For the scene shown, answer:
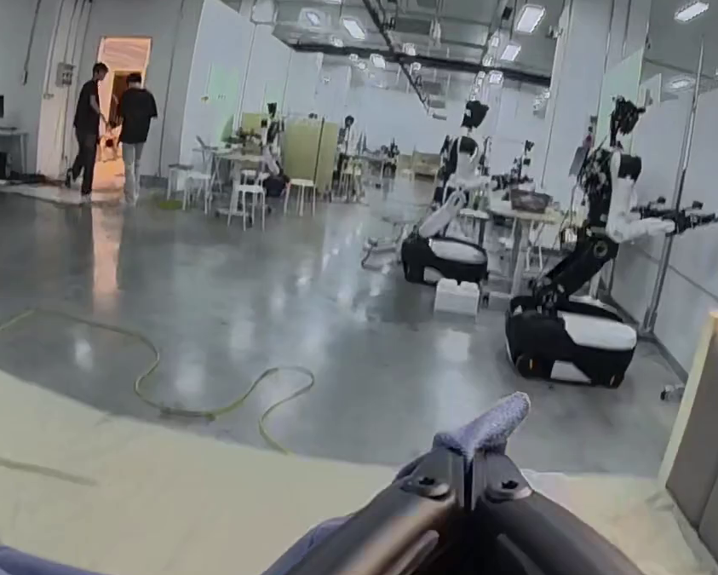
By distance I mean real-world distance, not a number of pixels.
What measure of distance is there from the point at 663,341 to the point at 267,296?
270.3 centimetres

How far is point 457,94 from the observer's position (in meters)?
6.627

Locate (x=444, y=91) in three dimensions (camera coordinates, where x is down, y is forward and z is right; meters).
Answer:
(-2.873, 6.627, 1.174)

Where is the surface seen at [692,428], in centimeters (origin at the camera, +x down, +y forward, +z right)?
(28.8, 74.7, 61.8)

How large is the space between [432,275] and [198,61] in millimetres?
4932

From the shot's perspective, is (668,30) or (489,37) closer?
(668,30)

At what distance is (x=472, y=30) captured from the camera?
21.809 ft

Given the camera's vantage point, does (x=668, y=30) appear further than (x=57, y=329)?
Yes

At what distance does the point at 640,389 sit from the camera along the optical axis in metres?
2.270

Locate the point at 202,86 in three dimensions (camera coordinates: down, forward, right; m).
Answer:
(-2.807, 6.494, -2.388)

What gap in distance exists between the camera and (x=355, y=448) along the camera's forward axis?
5.699 feet

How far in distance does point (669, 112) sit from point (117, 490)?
3.776m

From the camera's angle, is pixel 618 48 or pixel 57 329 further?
pixel 618 48

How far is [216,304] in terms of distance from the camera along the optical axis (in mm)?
3065

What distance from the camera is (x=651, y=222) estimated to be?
2.032m

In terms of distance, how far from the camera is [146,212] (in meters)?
5.570

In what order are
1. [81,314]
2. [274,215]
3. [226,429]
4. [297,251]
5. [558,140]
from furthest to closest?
[274,215] → [558,140] → [297,251] → [81,314] → [226,429]

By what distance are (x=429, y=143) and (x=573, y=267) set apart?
4.932 metres

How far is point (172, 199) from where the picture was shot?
6.330m

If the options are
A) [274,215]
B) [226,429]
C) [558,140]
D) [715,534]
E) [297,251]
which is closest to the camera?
[715,534]

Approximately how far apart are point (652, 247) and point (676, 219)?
125.3 cm

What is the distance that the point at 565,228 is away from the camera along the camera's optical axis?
2410 mm

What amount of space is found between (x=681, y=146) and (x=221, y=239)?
4.099 m
